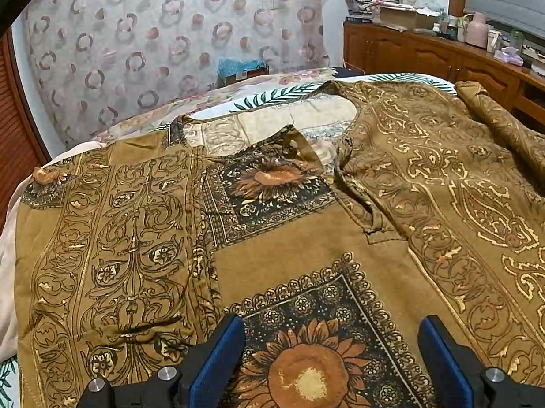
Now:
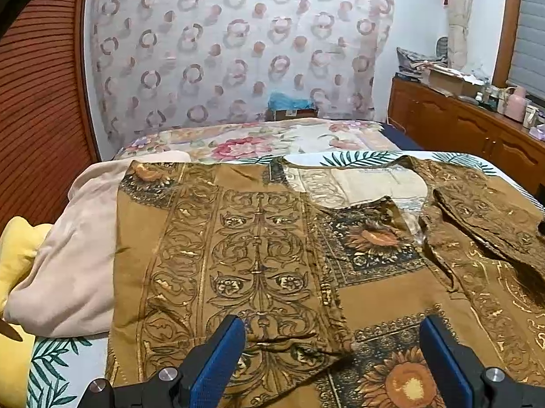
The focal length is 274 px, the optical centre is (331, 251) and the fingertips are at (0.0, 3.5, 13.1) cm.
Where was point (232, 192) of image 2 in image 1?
[125, 168]
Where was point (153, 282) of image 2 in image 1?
[37, 286]
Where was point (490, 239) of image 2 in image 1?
[437, 154]
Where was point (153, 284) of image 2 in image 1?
[37, 289]
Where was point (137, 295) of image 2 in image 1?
[27, 304]
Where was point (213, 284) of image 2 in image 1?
[93, 274]
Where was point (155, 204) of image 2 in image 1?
[50, 205]
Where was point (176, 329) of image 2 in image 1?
[57, 331]
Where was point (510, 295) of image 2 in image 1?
[473, 224]
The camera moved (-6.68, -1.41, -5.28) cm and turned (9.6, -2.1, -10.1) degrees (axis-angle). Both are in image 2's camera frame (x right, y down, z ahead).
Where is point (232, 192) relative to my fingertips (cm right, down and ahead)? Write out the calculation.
In image 1: (125, 168)
Lens distortion: too large to triangulate
Depth: about 25.9 cm
Right of the camera: about -9.9 cm
Down from the camera: about -5.9 cm
Offset = (right, down, depth) - fingertips = (-9.9, -5.9, 25.9) - (0.0, 3.5, 13.1) = (-9.9, -9.4, 12.8) cm
Between the fingers? no
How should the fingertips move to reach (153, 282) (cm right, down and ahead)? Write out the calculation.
In image 1: (37, 286)
Lens distortion: too large to triangulate
Depth: about 14.9 cm
Right of the camera: about -11.5 cm
Down from the camera: about 2.0 cm
Offset = (right, down, depth) - fingertips = (-11.5, 2.0, 14.9) - (0.0, 3.5, 13.1) = (-11.5, -1.5, 1.8) cm
Between the fingers? no
